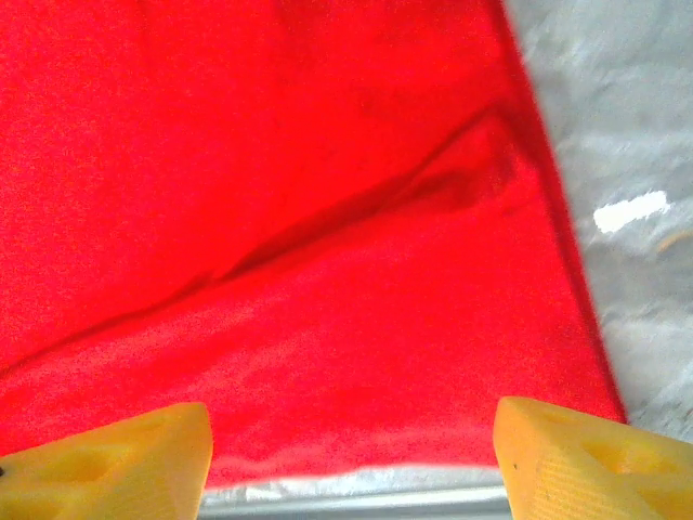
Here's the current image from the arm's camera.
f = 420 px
The distance between the lens and pixel (11, 282) is 255 mm.
The segment joining pixel (506, 72) and pixel (592, 276) has a length of 80 mm.
The camera is separated from pixel (506, 72) by 130 mm.
The scene depth at pixel (456, 244) is 161 mm.
The scene depth at pixel (648, 238) is 142 mm.
Pixel (401, 79) has a depth from the camera of 140 mm.
In this image, the depth of pixel (592, 276) is roughly 153 mm.
The estimated depth of pixel (538, 296) from the camera is 162 mm.
